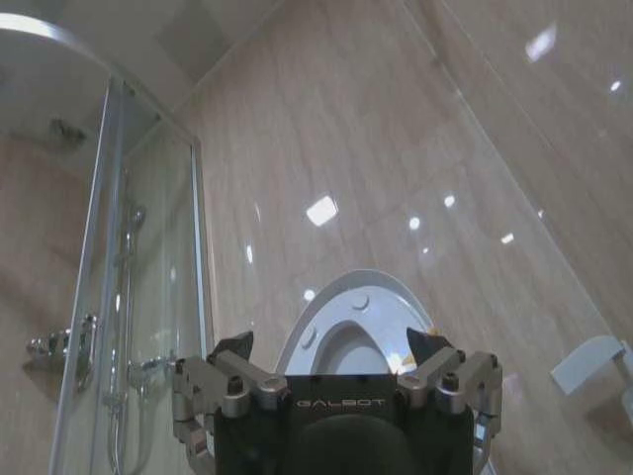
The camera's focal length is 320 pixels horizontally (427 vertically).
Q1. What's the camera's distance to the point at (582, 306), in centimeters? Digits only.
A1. 66.5

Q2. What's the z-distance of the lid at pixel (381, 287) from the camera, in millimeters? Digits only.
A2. 646

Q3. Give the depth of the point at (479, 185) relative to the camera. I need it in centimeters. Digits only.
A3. 88.2

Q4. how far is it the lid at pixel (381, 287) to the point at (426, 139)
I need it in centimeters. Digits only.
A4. 53.1

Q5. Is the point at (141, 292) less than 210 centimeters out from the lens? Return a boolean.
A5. true

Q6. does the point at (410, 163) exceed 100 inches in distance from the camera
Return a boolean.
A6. false

